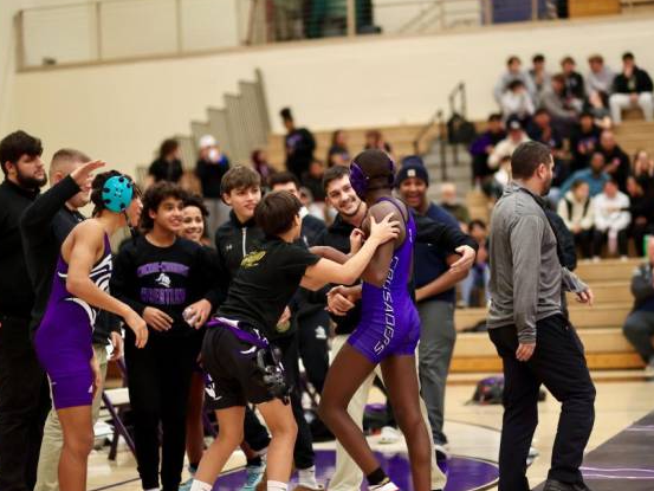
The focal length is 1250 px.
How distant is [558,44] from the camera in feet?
66.7

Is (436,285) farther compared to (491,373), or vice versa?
(491,373)

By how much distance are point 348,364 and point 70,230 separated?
1.66 meters

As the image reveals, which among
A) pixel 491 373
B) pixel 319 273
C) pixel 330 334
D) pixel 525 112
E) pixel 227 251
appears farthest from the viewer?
pixel 525 112

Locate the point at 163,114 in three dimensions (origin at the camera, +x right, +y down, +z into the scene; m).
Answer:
(-2.90, -2.33, 22.18)

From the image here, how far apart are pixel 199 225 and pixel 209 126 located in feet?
43.4

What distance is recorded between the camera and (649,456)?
7.97m

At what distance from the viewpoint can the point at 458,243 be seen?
7.26m

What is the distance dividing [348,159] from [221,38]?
5.50 m

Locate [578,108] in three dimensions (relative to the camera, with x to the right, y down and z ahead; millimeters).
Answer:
(3851, -2098, 18984)

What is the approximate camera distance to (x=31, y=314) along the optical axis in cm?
679

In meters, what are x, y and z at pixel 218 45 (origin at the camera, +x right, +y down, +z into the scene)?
(-1.98, -3.63, 22.67)

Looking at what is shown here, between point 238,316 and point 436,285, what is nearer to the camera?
point 238,316

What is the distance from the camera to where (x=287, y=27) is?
2278 centimetres

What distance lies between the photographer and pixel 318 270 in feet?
19.4

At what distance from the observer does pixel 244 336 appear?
19.6ft

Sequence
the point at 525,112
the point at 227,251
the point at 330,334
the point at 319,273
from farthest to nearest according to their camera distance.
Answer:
the point at 525,112 > the point at 330,334 > the point at 227,251 > the point at 319,273

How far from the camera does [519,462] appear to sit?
645 cm

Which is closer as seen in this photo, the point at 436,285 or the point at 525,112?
the point at 436,285

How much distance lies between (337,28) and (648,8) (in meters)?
5.62

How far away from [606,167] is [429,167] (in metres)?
3.87

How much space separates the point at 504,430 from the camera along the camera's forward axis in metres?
6.54

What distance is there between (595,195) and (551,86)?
2.88 metres
